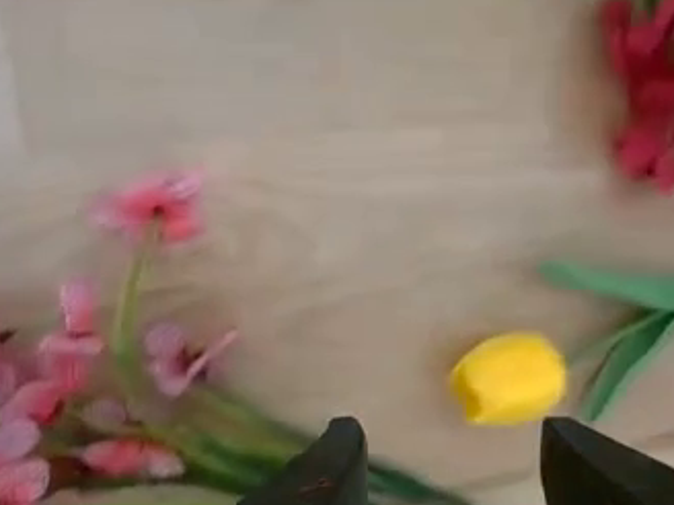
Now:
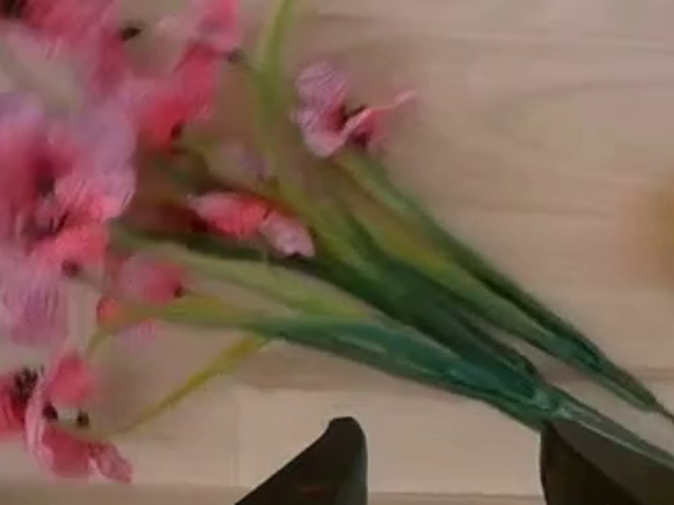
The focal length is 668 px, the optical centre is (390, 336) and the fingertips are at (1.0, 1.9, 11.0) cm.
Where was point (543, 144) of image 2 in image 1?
[338, 343]
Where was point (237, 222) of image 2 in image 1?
[117, 460]
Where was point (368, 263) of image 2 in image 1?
[227, 464]
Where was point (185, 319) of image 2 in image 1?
out of view
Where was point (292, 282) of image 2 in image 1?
[170, 495]
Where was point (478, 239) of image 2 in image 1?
[306, 421]
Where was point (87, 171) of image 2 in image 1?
[8, 467]
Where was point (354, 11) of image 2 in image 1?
[177, 283]
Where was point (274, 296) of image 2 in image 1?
out of view
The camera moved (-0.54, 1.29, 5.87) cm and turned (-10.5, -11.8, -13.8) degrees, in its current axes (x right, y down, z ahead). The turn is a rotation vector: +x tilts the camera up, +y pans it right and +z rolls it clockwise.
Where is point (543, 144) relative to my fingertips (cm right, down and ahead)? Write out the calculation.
Match in image 1: (338, 343)
Lens distortion: small
Corrected for the turn = (338, 343) rotated by (10.5, 11.8, 13.8) degrees = (490, 224)
Shift in y = 224 − 144 = 80 px
Pixels from centre = 224 − 336 = -112 px
Depth = (focal length × move down − pixels from centre × move ahead) ÷ shift = (668 × 1.29 − (-112) × 5.87) ÷ 80 = (861.72 − (-657.44)) ÷ 80 = 1519.16 ÷ 80 = 19.0 cm
Right of the camera = (x − centre x) × depth ÷ focal length = (543 − 390) × 19.0 ÷ 668 = 4.4 cm
Down from the camera = (y − centre y) × depth ÷ focal length = (144 − 336) × 19.0 ÷ 668 = -5.5 cm
Offset = (right, down, depth) − fingertips = (4.4, -5.5, 19.0) − (1.0, 1.9, 11.0) = (3.4, -7.4, 8.0) cm
Would the fingertips close on that exact spot? no
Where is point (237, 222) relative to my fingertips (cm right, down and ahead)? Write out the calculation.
Match in image 1: (117, 460)
Lens distortion: small
Corrected for the turn = (117, 460) rotated by (10.5, 11.8, 13.8) degrees = (262, 285)
Shift in y = 285 − 222 = 63 px
Pixels from centre = 285 − 336 = -51 px
Depth = (focal length × move down − pixels from centre × move ahead) ÷ shift = (668 × 1.29 − (-51) × 5.87) ÷ 63 = (861.72 − (-299.37)) ÷ 63 = 1161.09 ÷ 63 = 18.4 cm
Right of the camera = (x − centre x) × depth ÷ focal length = (237 − 390) × 18.4 ÷ 668 = -4.2 cm
Down from the camera = (y − centre y) × depth ÷ focal length = (222 − 336) × 18.4 ÷ 668 = -3.1 cm
Offset = (right, down, depth) − fingertips = (-4.2, -3.1, 18.4) − (1.0, 1.9, 11.0) = (-5.2, -5.0, 7.4) cm
Would the fingertips close on that exact spot? no
